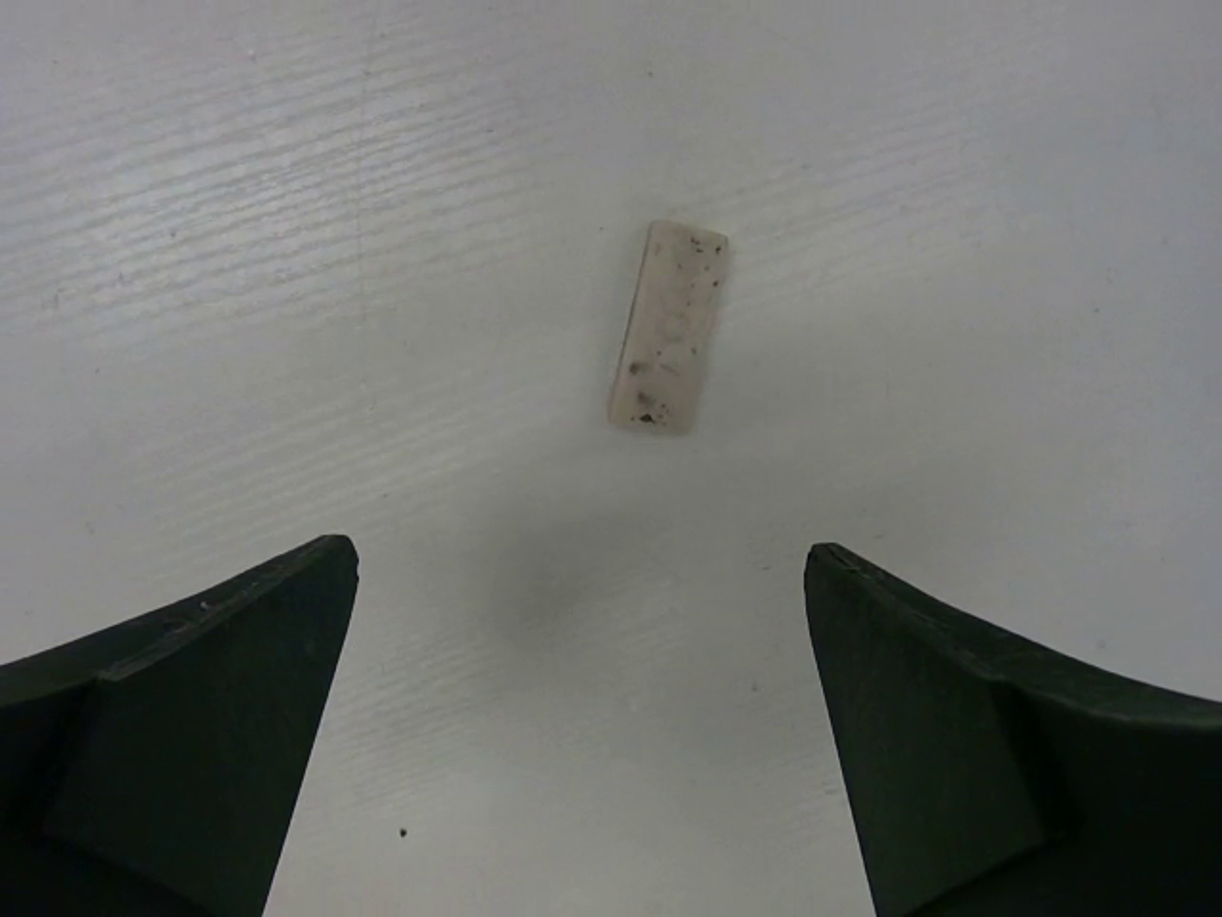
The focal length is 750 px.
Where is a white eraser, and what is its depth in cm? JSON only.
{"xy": [655, 392], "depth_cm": 19.6}
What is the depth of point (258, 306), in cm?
19.1
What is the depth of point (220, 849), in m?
0.100
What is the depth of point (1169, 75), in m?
0.202
